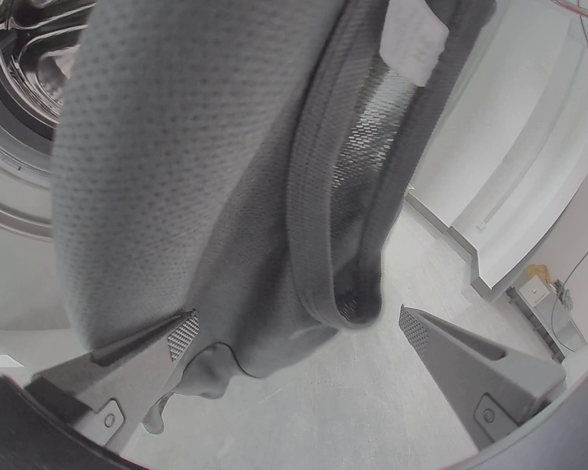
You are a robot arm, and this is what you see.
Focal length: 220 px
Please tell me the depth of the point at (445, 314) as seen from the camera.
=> about 0.883 m
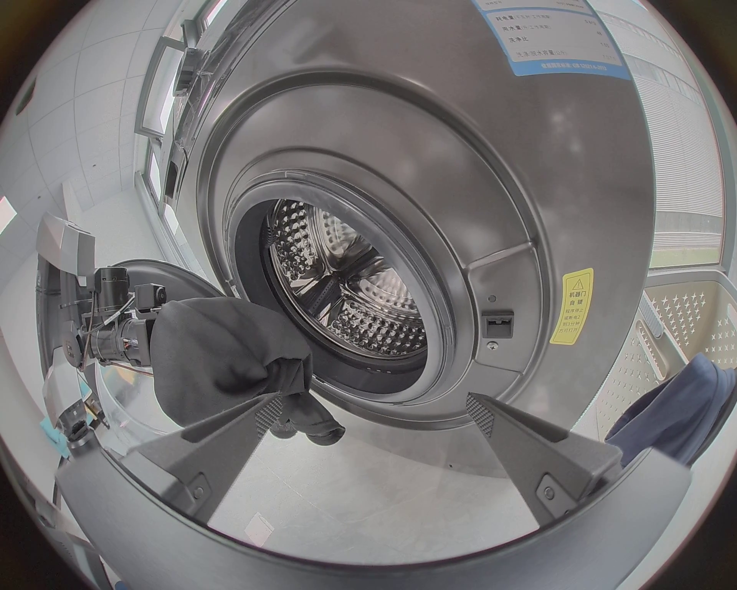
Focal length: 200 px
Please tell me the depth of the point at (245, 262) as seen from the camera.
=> about 0.268 m
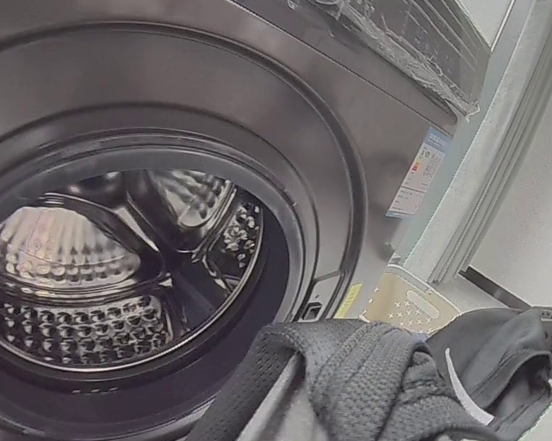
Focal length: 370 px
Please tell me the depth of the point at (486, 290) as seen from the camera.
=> about 2.207 m
